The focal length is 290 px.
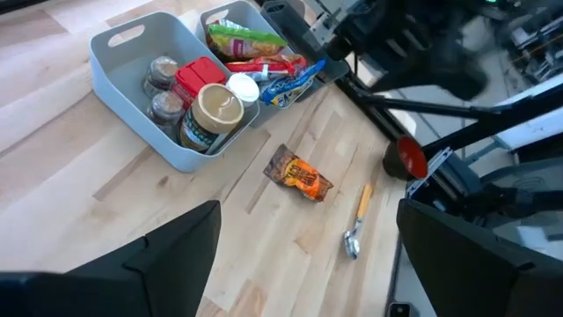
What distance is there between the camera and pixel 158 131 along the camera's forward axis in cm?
34.6

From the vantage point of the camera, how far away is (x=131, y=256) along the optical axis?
6.4 centimetres

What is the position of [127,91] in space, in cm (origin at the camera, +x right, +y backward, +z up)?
(-21.8, -39.4, 9.8)

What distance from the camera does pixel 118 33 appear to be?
13.67 inches

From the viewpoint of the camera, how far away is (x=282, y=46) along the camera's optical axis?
446 millimetres

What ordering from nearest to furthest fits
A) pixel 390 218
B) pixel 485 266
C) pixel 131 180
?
pixel 485 266, pixel 131 180, pixel 390 218

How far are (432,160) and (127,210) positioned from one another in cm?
68.4

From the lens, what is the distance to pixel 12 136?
12.09 inches

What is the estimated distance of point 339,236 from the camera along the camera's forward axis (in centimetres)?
52.8

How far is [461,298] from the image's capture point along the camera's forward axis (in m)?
0.07

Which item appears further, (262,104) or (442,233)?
(262,104)

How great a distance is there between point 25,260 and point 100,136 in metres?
0.15

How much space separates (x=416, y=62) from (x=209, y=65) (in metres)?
0.26

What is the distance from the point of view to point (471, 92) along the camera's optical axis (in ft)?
0.85

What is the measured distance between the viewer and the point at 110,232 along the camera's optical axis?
1.066ft

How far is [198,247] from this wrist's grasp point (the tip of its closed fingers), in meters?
0.04

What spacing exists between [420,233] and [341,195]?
492 millimetres

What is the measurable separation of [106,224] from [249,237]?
0.608 ft

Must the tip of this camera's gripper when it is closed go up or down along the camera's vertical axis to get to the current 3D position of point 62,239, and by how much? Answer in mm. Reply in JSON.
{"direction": "down", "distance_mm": 64}

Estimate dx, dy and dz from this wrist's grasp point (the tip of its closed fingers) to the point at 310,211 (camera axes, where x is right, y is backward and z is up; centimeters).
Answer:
(3.8, -40.1, -7.1)

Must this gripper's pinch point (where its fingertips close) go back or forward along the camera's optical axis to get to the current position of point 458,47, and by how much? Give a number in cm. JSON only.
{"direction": "forward", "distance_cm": 14.2}

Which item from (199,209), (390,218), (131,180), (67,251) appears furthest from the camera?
(390,218)

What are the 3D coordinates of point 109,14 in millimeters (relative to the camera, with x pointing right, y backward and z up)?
(-265, -429, 223)

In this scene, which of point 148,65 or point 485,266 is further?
point 148,65

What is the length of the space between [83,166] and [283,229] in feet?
0.95

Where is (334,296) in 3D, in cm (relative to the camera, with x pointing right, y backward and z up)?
(8.4, -47.0, -22.3)

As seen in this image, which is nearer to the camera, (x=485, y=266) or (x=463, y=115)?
(x=485, y=266)
